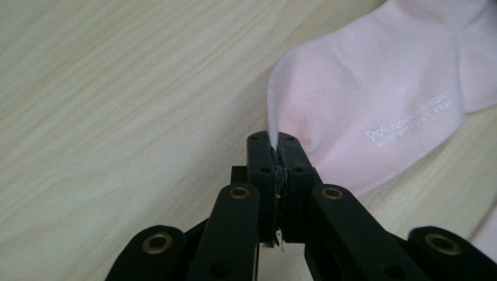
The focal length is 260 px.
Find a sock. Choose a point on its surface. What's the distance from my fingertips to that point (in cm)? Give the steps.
Where the fingertips would meet: pixel (270, 157), depth ≈ 11.4 cm
Sock: pixel (375, 88), depth ≈ 12.5 cm
Ahead = object depth − fingertip depth = 12.5 − 11.4 = 1.1 cm
Right of the fingertips ≈ 5.3 cm
Down from the fingertips ≈ -3.3 cm
Total distance = √(ahead² + right² + down²) = √(1.1² + 5.3² + (-3.3)²) = 6.3 cm
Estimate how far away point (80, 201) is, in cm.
12.5
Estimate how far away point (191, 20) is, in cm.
15.7
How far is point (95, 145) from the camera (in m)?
0.133
